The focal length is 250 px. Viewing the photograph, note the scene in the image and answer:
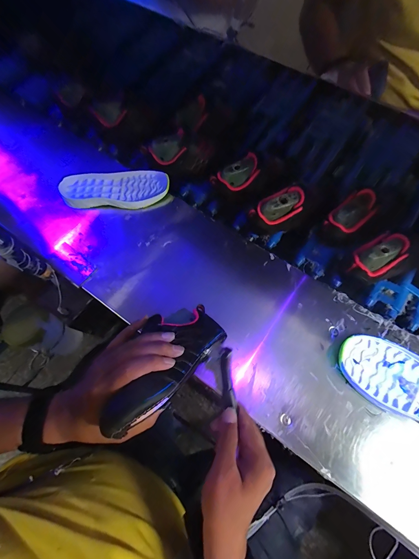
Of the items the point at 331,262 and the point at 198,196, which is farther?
the point at 198,196

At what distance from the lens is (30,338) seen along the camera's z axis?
441mm

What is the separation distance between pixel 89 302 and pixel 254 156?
41.1 centimetres

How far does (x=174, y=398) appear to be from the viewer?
1039mm

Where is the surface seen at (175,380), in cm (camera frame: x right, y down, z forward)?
(-3.7, 11.1, 27.7)

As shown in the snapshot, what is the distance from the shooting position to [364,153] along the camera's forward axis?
0.56 m

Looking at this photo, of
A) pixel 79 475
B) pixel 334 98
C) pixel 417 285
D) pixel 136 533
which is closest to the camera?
pixel 136 533

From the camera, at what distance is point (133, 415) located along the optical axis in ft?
0.81

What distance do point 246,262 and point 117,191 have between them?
291mm

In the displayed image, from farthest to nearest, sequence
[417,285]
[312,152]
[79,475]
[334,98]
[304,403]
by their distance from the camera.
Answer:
[334,98]
[312,152]
[417,285]
[304,403]
[79,475]

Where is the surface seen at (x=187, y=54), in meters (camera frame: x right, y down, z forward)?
(-0.064, -0.654, 0.736)

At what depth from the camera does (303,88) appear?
654 mm

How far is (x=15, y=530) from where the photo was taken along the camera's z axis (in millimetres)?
222

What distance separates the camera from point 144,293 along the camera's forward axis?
463 millimetres

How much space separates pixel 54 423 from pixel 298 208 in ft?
1.53

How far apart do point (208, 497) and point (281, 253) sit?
40.2cm

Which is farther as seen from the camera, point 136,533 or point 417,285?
point 417,285

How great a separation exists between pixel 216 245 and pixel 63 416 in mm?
327

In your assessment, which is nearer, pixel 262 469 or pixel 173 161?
pixel 262 469

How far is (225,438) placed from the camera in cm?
28.9

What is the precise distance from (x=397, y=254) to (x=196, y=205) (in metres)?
0.37

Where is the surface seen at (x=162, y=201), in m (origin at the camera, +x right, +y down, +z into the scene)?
(-0.093, -0.156, 0.505)

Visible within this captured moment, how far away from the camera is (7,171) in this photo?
0.53 metres
